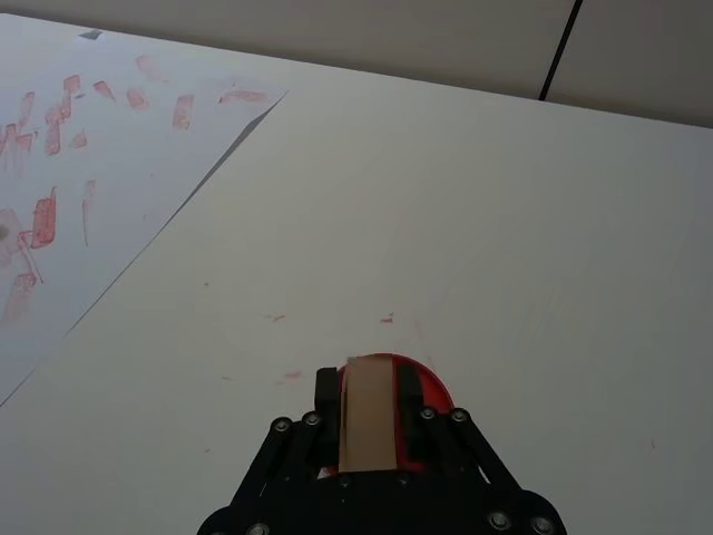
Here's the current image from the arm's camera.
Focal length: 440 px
distance camera the stamp at pixel (365, 410)
Report lengths in cm. Answer in JSON.
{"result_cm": 14.6}

What's the front-to-back distance from the spot at (146, 399) to the spot at (535, 272), relative to the camera (cm)? Answer in JSON.
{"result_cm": 4.1}

Does the spot at (452, 164) appear closer to the camera than the spot at (460, 74) in this picture? Answer in JSON.
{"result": true}

What's the camera's distance to the spot at (683, 388) (cm)? Answer in JSON.
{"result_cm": 21.1}

the depth at the spot at (630, 80) (cm)? Answer in JSON.
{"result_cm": 33.9}

Find the distance between the spot at (526, 58) and the camera. Report lengths in cm. Answer in JSON.
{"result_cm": 34.8}

